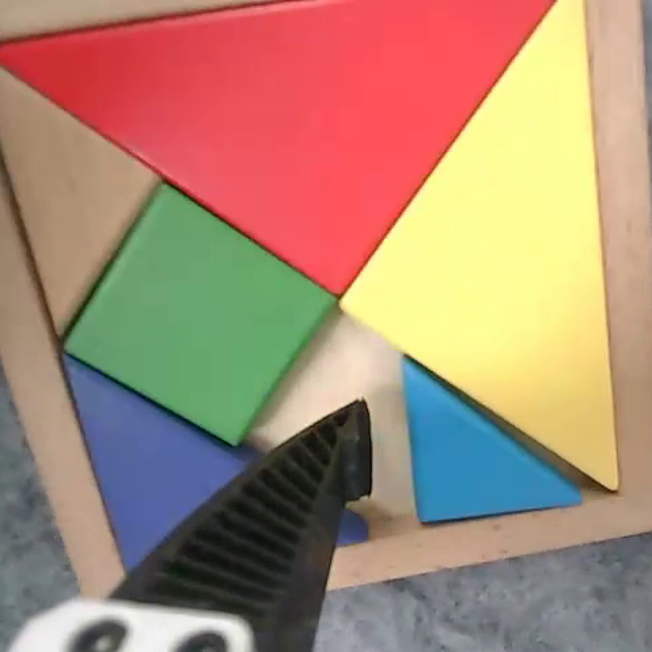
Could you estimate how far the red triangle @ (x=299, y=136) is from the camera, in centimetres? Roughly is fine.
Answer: 12 centimetres
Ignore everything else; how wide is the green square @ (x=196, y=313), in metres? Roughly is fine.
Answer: 0.04 metres
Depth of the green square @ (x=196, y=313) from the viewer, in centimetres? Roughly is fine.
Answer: 12 centimetres
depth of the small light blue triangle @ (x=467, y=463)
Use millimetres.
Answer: 129 millimetres
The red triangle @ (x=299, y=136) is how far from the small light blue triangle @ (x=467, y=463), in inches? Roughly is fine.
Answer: 3 inches
